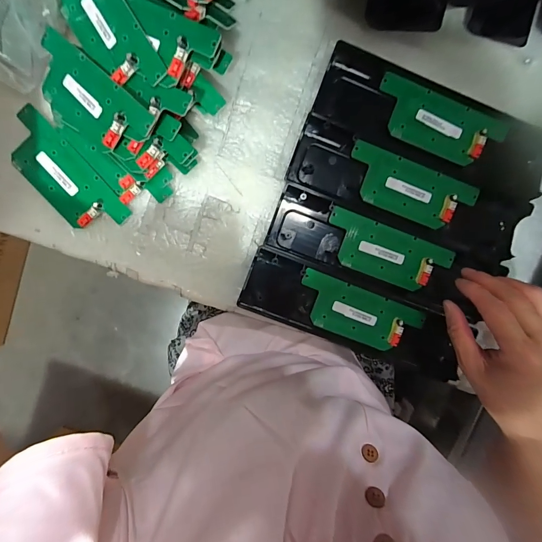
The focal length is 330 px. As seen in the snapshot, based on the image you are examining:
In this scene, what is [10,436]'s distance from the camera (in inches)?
43.24

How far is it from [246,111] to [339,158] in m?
0.10

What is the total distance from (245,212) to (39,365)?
1233 mm

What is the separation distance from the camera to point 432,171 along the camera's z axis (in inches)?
13.20

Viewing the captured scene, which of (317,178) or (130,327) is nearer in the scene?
(317,178)

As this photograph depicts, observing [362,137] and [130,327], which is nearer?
[362,137]

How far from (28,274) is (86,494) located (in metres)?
1.27

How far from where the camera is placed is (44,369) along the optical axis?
116.5cm

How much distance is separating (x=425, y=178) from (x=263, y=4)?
0.23 m

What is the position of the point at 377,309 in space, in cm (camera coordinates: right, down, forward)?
(11.4, 4.1, 34.7)

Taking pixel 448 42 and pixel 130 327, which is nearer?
pixel 448 42

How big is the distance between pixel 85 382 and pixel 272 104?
4.100 feet

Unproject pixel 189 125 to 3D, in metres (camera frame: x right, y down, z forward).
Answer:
(-0.081, -0.143, 0.322)

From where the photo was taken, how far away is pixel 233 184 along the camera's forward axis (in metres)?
0.34

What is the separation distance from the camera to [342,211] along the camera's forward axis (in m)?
0.34

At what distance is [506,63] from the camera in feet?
1.12

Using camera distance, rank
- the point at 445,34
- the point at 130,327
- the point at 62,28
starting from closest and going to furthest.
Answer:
the point at 62,28 → the point at 445,34 → the point at 130,327

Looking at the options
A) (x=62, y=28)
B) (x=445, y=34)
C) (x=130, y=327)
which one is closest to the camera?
(x=62, y=28)

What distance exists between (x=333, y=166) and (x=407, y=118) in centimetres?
8.6

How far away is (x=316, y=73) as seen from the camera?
328 millimetres

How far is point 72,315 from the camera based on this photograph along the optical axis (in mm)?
1154

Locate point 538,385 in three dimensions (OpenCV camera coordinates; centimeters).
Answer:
(20.2, 8.6, 24.6)

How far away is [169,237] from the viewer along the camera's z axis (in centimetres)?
33.7
